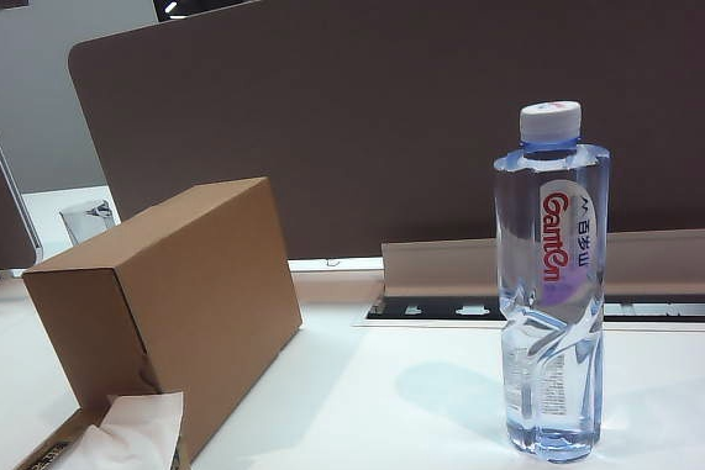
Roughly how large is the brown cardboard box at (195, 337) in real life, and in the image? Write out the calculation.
Real span ≈ 19.1 cm
Opposite edges: (137, 215), (230, 411)
Apparent span = √((230 - 137)² + (411 - 215)²) = 217 px
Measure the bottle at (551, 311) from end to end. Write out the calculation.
Real span ≈ 23.5 cm
Opposite edges: (551, 103), (551, 461)
Apparent span = 461 - 103 = 358 px
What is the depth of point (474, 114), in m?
0.611
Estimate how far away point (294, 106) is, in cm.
67.0
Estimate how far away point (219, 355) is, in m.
0.483
